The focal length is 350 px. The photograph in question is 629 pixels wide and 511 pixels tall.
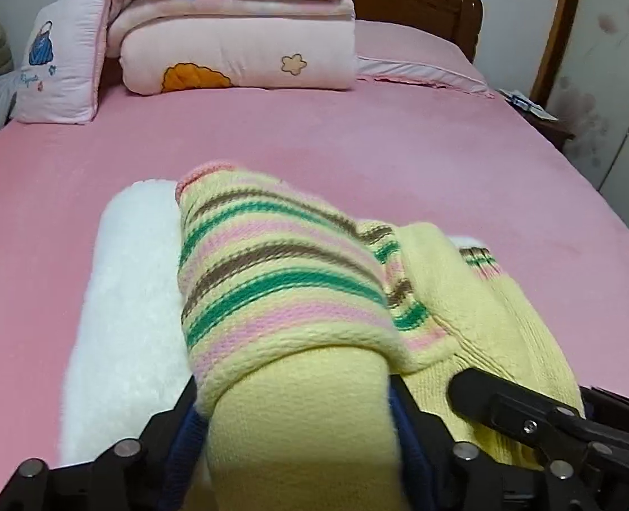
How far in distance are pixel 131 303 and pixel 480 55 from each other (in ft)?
6.182

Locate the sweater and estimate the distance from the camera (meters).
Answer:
(292, 307), 0.098 meters

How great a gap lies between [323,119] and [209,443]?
74.8 centimetres

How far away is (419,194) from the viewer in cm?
56.8

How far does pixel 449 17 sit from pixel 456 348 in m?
1.627

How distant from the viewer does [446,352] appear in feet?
0.447

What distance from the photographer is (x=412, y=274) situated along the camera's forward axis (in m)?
0.166

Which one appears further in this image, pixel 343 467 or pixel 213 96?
pixel 213 96

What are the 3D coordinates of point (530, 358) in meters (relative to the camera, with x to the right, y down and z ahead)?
(0.096, 0.042, 0.127)

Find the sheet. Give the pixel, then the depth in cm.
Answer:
(348, 138), 68.3 cm

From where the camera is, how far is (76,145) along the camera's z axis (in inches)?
23.56

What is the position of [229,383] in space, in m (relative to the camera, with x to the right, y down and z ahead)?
(-0.023, 0.035, 0.089)

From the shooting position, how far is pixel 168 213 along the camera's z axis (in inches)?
7.97

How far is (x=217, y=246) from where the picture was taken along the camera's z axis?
0.122 meters

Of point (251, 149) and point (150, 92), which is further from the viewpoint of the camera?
point (150, 92)

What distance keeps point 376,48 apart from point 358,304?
1234 mm

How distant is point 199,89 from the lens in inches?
31.53

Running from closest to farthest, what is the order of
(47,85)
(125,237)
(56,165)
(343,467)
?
(343,467)
(125,237)
(56,165)
(47,85)

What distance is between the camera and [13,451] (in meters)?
0.198
